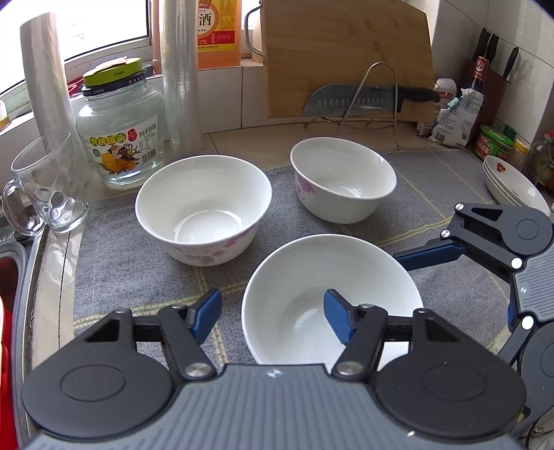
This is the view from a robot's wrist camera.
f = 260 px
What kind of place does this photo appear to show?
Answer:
It appears to show a kitchen counter.
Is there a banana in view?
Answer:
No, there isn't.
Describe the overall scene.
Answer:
Three white bowls sit on a grey mat with a faint line pattern, with black gripper parts reaching in from the bottom and right edges. A glass mug and a jar with a green lid are on the left. A wooden board and a large knife with a dark handle are at the back.
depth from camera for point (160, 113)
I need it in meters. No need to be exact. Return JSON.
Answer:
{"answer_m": 0.27}
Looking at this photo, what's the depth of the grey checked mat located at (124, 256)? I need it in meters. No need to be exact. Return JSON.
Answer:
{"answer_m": 0.21}
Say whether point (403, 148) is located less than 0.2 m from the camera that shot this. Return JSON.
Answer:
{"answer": false}
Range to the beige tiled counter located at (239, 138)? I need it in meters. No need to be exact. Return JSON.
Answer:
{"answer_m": 0.38}
